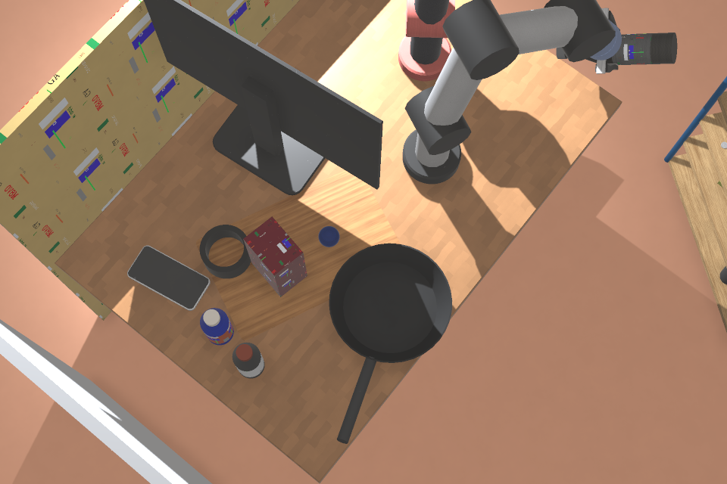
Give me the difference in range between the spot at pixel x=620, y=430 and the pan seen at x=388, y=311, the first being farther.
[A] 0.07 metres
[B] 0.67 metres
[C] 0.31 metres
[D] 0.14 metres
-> [B] 0.67 metres
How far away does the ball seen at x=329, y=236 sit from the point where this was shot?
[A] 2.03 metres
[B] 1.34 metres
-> [A] 2.03 metres
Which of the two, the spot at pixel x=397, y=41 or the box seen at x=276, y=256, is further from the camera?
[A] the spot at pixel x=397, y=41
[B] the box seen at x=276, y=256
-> [A] the spot at pixel x=397, y=41
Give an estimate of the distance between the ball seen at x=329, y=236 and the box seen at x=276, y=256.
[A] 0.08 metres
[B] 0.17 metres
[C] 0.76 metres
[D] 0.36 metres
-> [B] 0.17 metres
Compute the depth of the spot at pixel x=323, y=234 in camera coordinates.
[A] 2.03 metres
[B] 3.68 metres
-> [A] 2.03 metres
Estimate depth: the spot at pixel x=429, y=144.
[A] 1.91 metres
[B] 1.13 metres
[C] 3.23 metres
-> [A] 1.91 metres
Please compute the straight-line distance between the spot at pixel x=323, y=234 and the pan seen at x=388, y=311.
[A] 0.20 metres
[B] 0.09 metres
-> [A] 0.20 metres
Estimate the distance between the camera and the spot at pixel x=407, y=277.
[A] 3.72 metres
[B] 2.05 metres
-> [B] 2.05 metres
